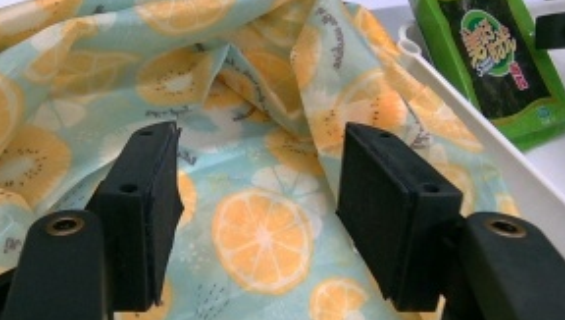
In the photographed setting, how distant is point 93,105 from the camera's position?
0.670ft

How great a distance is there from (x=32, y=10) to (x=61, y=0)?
12 millimetres

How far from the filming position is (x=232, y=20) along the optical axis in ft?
0.650

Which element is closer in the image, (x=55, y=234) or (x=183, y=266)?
(x=55, y=234)

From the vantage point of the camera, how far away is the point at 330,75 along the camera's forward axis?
20.0 cm

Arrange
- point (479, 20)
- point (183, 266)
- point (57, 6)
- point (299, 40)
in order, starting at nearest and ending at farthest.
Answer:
point (57, 6), point (183, 266), point (299, 40), point (479, 20)

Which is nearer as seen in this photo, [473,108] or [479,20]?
[473,108]

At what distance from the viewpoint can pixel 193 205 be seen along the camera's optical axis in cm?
19.7

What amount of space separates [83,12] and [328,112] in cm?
11.5

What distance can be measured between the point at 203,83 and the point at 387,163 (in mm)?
149

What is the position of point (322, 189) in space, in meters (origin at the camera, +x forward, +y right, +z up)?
(0.226, 0.020, -0.015)

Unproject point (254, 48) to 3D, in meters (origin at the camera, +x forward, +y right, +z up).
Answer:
(0.229, -0.016, 0.060)

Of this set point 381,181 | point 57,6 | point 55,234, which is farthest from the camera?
point 57,6

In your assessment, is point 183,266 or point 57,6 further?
point 183,266

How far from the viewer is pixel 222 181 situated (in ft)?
0.691

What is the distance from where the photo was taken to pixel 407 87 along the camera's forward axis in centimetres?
22.5

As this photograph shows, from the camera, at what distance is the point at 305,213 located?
0.215 metres

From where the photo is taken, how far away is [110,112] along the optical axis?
0.206m

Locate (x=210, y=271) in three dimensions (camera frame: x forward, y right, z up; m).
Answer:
(0.182, -0.031, -0.048)

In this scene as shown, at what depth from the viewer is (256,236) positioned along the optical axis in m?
0.198

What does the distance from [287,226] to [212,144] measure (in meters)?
0.061

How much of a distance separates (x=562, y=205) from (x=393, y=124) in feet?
0.368

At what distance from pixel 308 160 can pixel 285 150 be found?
0.014 meters
